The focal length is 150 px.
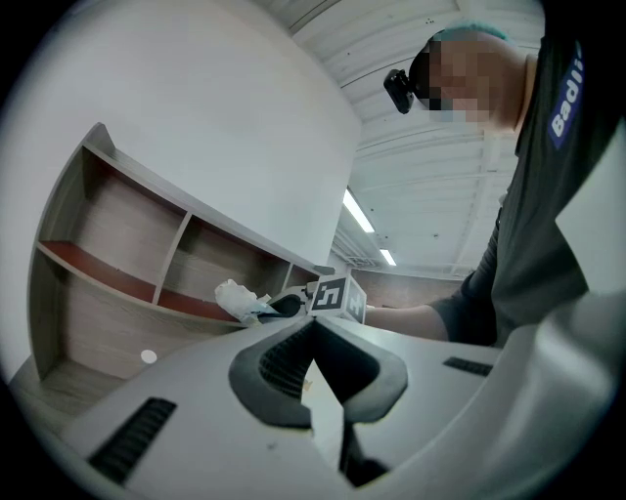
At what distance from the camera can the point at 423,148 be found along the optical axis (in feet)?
3.490

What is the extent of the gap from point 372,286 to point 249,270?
17.160 feet

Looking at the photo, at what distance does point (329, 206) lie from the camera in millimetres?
777

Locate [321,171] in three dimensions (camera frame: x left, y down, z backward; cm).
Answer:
(-4.2, -39.7, -70.8)

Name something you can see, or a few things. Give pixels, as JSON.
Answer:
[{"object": "pack", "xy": [239, 297]}]

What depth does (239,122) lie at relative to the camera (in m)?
0.379

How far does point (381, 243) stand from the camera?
3328mm

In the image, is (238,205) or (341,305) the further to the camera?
(238,205)

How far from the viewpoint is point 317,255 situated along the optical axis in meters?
0.727

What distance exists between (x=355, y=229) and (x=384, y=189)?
1.314 meters

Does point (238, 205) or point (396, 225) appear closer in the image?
point (238, 205)

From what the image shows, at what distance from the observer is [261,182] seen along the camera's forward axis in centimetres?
47.9

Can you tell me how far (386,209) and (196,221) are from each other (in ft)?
7.867

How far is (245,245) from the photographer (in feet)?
1.345

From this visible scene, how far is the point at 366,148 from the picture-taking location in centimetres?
132.8

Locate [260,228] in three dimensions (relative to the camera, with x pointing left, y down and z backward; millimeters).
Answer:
(182, -71, -492)

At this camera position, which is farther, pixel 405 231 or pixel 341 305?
pixel 405 231

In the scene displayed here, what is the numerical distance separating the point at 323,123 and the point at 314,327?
976 mm
